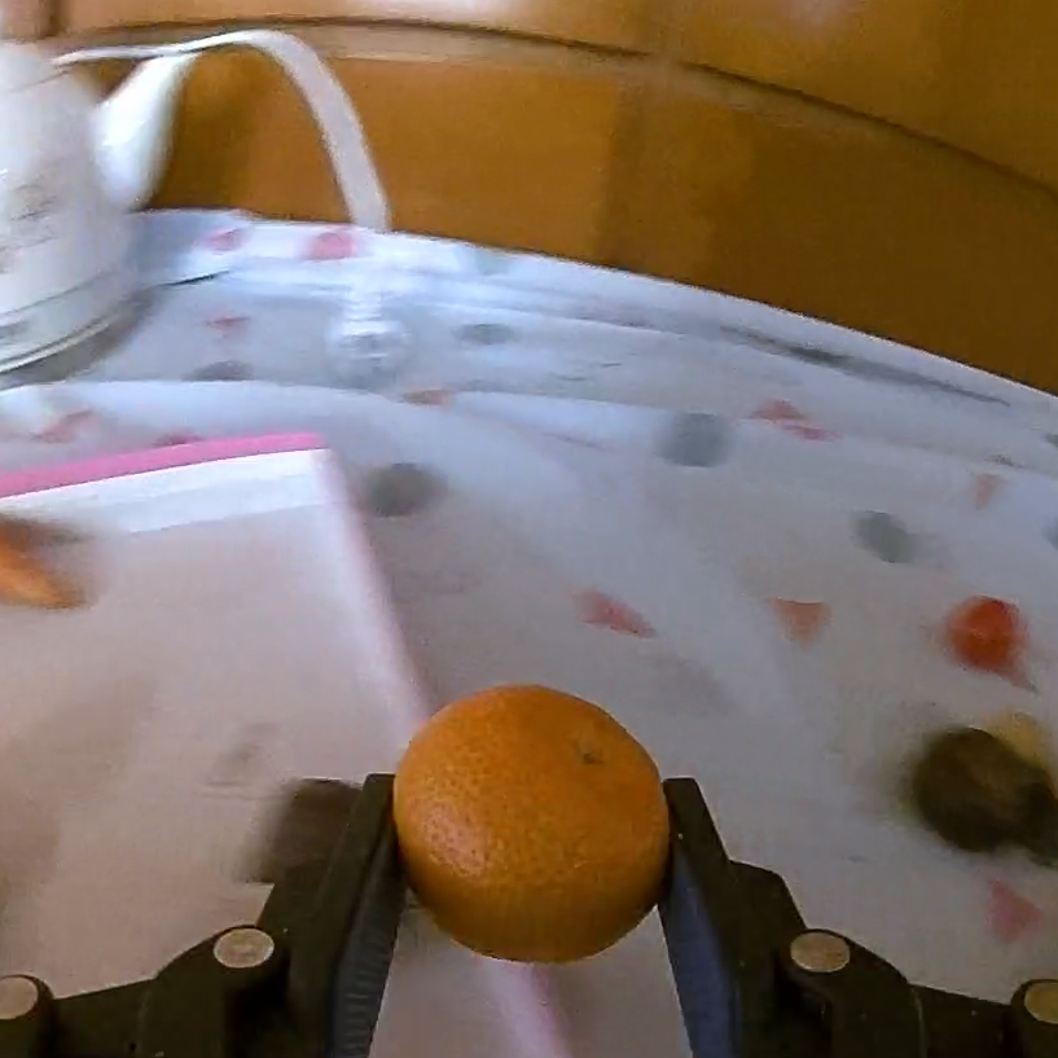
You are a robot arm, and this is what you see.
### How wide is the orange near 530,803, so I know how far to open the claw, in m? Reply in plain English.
Best guess: 0.037 meters.

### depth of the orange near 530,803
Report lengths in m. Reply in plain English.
Depth: 0.097 meters.

